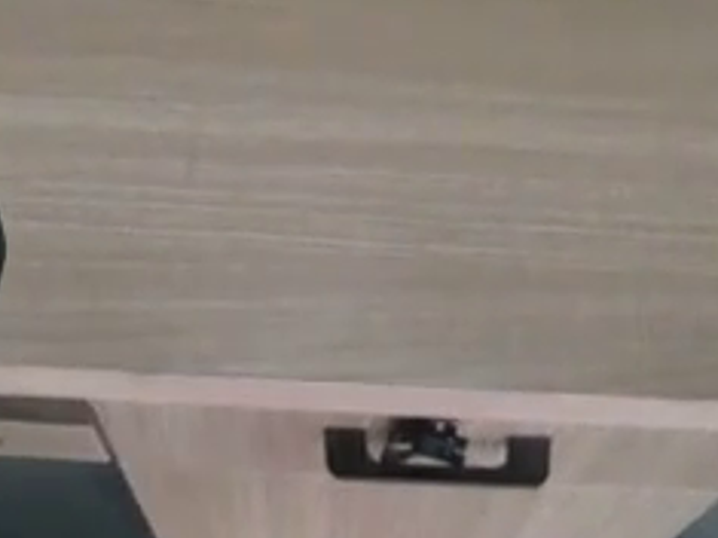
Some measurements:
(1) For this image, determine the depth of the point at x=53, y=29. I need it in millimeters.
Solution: 471mm.
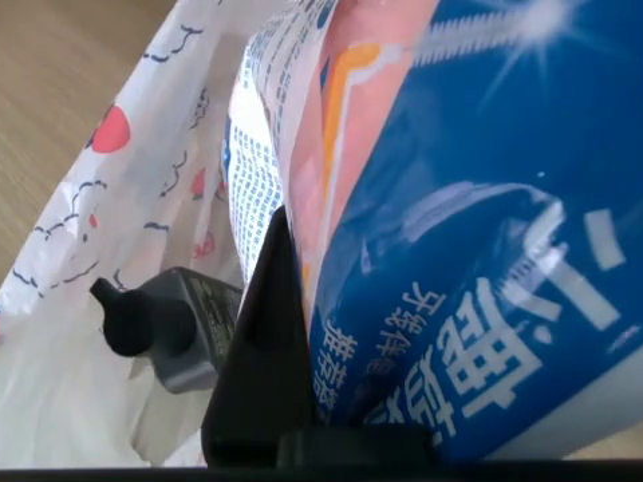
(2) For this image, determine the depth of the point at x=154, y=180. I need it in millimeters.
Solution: 275mm.
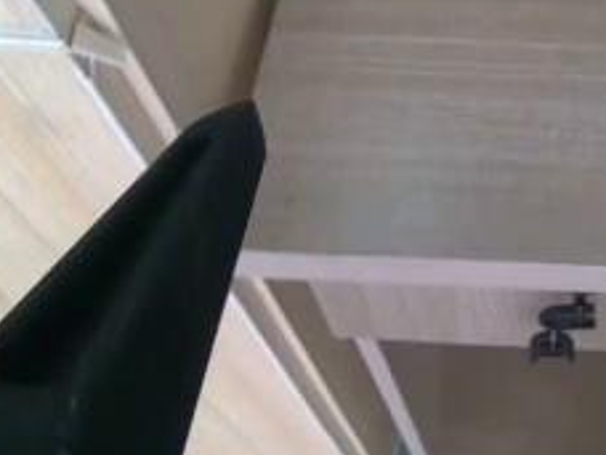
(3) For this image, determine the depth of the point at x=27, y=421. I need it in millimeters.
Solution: 85mm.
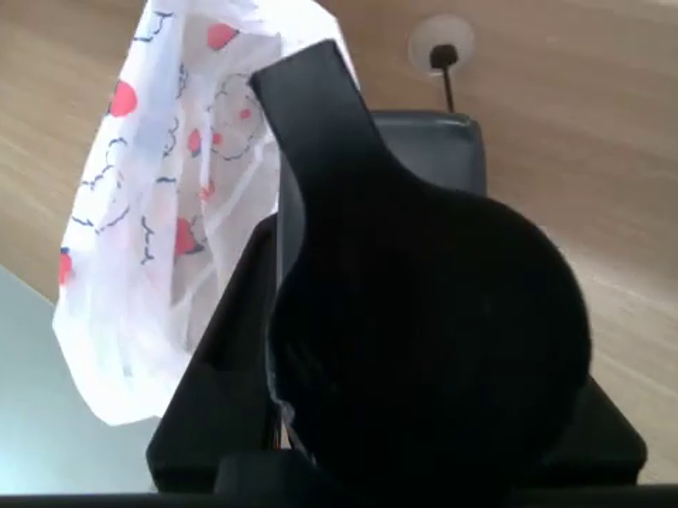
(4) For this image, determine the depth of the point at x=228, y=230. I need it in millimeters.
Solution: 423mm.
